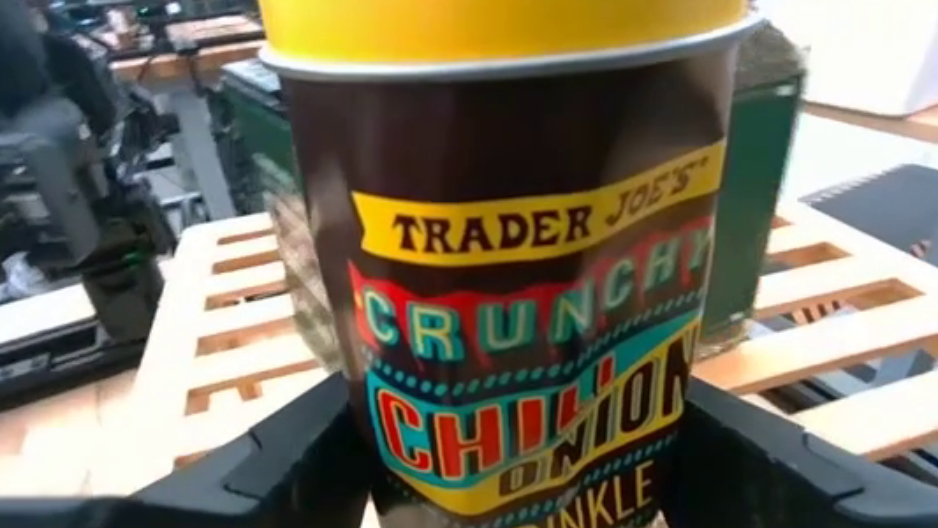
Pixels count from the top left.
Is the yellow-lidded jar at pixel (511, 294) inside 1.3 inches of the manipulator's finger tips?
Nope.

